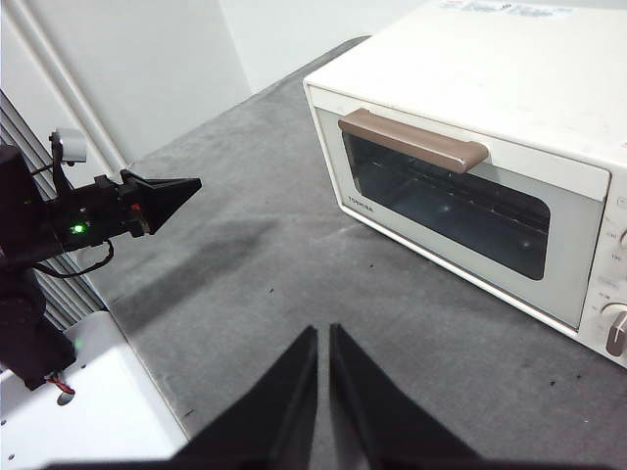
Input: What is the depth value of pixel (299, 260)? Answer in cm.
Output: I'd estimate 54.1 centimeters.
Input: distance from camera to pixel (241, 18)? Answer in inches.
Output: Approximately 55.0 inches.
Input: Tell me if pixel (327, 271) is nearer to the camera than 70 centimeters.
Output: Yes.
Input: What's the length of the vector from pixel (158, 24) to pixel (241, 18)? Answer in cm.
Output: Roughly 25.4 centimeters.
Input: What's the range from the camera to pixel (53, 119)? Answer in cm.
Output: 131.3 centimeters.
